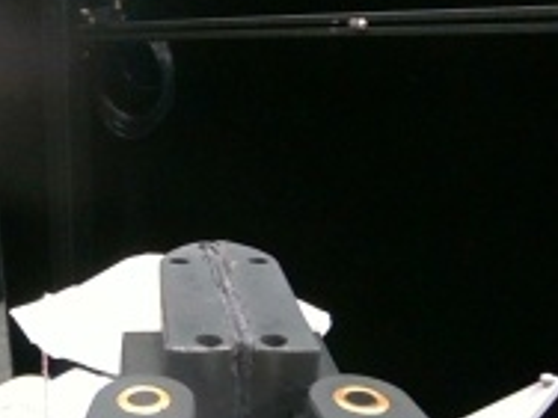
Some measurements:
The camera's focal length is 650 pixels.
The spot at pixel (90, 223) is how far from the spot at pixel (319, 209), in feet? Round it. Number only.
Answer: 2
